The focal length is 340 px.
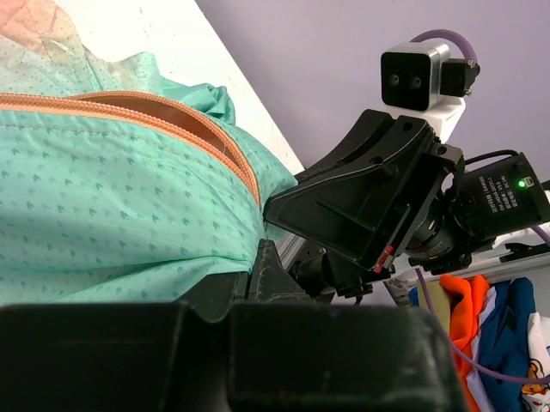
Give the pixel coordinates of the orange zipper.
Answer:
[185,121]

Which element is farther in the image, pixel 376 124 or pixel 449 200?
pixel 449 200

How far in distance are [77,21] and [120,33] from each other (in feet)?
0.20

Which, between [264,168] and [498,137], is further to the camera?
[498,137]

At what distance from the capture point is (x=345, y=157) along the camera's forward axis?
0.22 m

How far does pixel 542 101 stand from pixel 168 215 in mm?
680

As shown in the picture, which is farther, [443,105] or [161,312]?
[443,105]

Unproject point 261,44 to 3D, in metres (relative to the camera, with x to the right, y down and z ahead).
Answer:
(-0.014, -0.343, 0.696)

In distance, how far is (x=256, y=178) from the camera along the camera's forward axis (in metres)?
0.16

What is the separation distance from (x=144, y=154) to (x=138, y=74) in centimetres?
36.5

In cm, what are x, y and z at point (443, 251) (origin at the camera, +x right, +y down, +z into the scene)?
(15.7, 3.8, 30.1)

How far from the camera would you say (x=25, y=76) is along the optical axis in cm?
28.3

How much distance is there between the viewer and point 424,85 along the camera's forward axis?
0.754ft

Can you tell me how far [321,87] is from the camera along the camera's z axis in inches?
27.15

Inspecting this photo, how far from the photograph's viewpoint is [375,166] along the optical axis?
0.20m

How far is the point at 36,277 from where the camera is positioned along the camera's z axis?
0.425ft

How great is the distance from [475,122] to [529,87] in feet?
0.29

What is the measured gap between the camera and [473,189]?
0.846 feet
